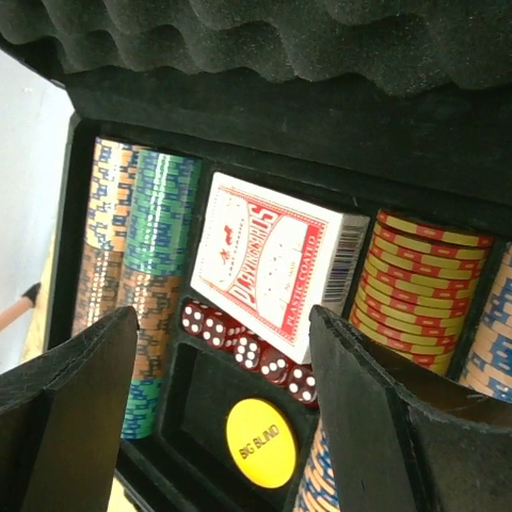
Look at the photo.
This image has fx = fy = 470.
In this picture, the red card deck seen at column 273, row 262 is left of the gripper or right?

right

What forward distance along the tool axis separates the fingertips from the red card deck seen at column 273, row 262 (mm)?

64 millimeters

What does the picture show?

It shows a gripper over an open poker set with chips, cards, red dice and a yellow button in a black case.

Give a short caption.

A gripper hovers over an open poker set.

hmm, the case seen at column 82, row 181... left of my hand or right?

left

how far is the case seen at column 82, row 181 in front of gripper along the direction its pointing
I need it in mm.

168 millimeters

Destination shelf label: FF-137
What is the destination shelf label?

The destination shelf label is FF-137.

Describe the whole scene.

An open black case with a foam-lined lid holds stacks of colorful poker chips, a boxed deck of playing cards, red dice and a yellow "BIG BLIND" button. Two dark gripper fingers reach in from the bottom of the view. A pale surface is visible outside the case on the left.

